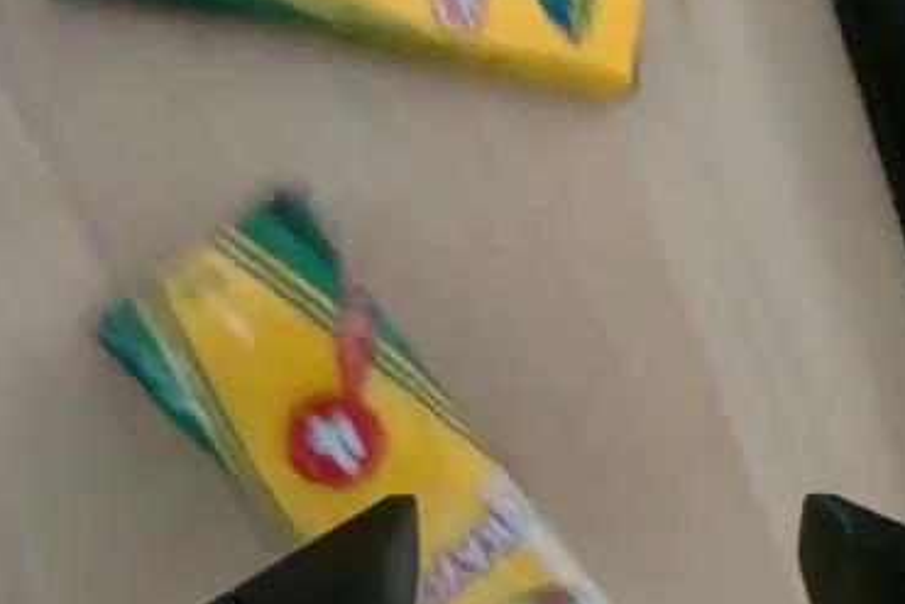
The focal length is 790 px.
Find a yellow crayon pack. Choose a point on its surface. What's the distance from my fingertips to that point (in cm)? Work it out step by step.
Where the fingertips would meet: at (610, 525), depth ≈ 10.9 cm
Yellow crayon pack: at (221, 333), depth ≈ 11.8 cm
Forward = object depth − fingertip depth = 11.8 − 10.9 = 0.9 cm
Right of the fingertips ≈ -5.7 cm
Down from the fingertips ≈ -2.7 cm
Distance = √(forward² + right² + down²) = √(0.9² + (-5.7)² + (-2.7)²) = 6.4 cm
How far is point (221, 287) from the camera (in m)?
0.12
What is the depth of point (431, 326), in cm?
14.7
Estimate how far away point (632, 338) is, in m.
0.16
